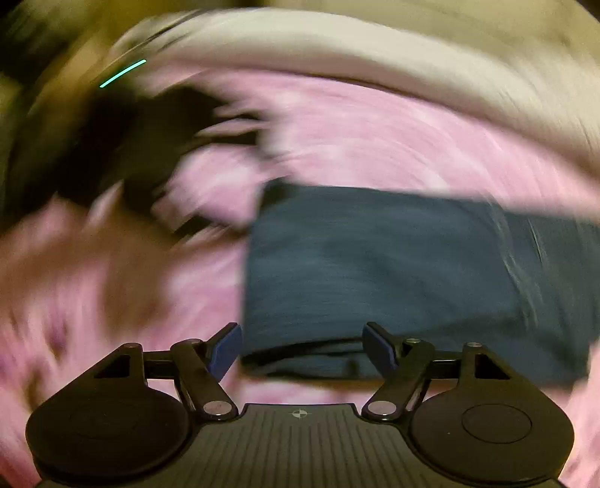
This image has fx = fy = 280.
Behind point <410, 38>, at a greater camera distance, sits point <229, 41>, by 0.11 m.
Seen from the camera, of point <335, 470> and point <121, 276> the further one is point <121, 276>.
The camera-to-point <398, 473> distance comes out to 0.04 m.
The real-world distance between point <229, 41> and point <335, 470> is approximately 0.81 m.
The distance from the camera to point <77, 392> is 0.05 m.
